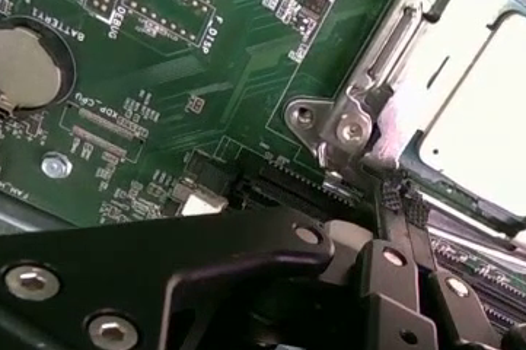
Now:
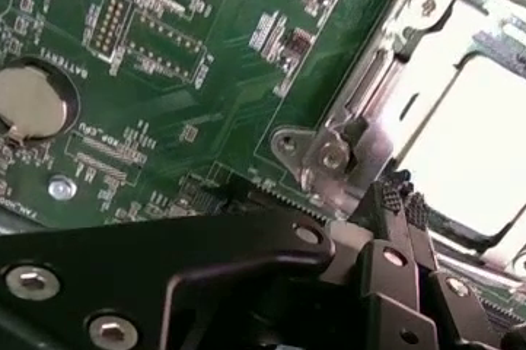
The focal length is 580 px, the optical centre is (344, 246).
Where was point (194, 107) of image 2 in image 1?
[201, 74]
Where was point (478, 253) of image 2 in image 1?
[509, 236]
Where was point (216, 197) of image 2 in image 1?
[225, 173]
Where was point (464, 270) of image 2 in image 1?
[491, 256]
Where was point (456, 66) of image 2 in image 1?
[490, 27]
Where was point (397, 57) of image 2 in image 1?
[425, 17]
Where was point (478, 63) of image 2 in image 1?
[515, 23]
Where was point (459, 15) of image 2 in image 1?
out of view
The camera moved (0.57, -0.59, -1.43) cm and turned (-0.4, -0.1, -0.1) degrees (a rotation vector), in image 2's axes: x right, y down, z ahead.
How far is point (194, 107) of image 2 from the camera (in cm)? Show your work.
In image 1: (201, 74)
Lens distortion: small
Without the rotation = (201, 74) rotated by (0.4, 0.1, 0.1) degrees = (202, 69)
Disparity in y = 69 - 107 = -38 px
Pixels from centre = 69 - 246 = -177 px
Depth = (focal length × move down - pixels from centre × move ahead) / disparity = (580 × (-0.59) - (-177) × (-1.43)) / (-38) = (-342.2 - 253.11) / (-38) = -595.31 / (-38) = 15.7 cm
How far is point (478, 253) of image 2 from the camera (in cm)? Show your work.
In image 1: (509, 236)
Lens distortion: small
Without the rotation = (509, 236) rotated by (0.4, 0.1, 0.1) degrees = (510, 232)
Disparity in x = 510 - 478 = 32 px
Pixels from centre = 510 - 344 = 166 px
Depth = (focal length × move right - pixels from centre × move ahead) / disparity = (580 × 0.57 - 166 × (-1.43)) / 32 = (330.6 - (-237.38)) / 32 = 567.98 / 32 = 17.7 cm
